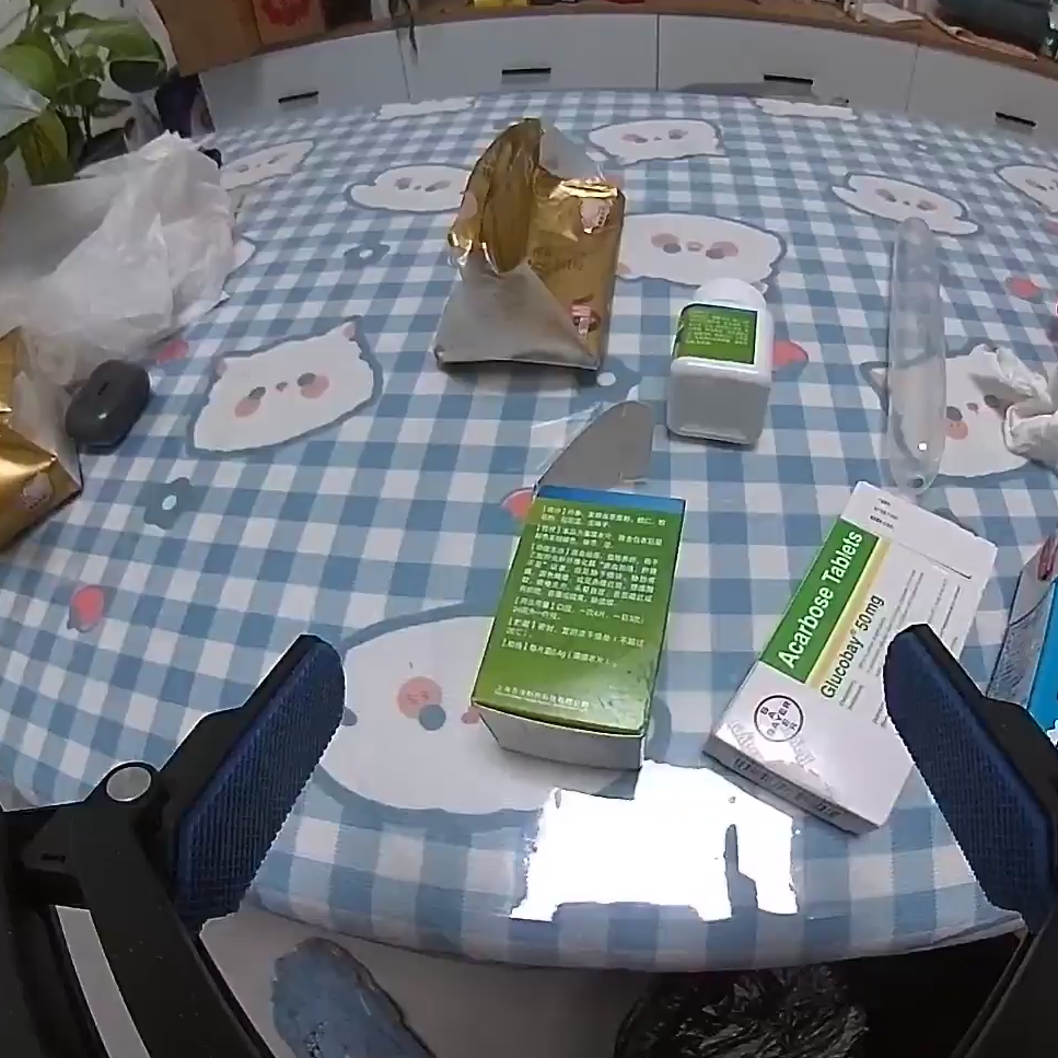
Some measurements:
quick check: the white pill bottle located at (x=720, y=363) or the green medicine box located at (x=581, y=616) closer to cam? The green medicine box is closer to the camera.
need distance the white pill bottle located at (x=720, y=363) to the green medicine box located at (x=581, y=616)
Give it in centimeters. About 11.8 centimeters apart.
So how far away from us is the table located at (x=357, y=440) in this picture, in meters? Maybe 0.288 meters.
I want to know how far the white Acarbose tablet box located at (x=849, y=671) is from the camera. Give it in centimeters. Looks like 19.5 centimeters.
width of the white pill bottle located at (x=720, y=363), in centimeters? Roughly 3.9 centimeters.
